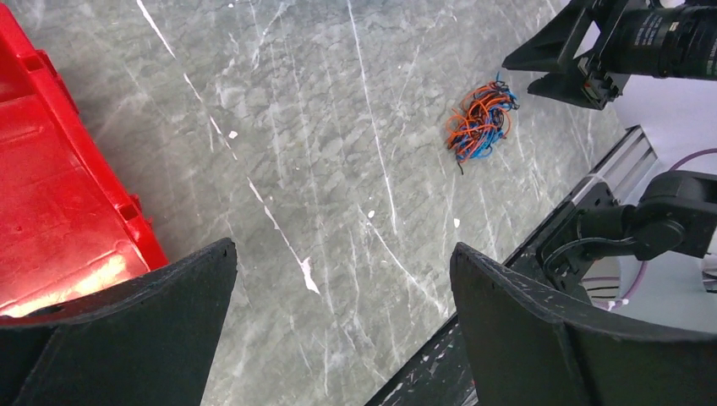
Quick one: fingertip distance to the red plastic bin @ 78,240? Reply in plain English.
Straight-line range from the fingertips to the red plastic bin @ 78,240: 201 mm.
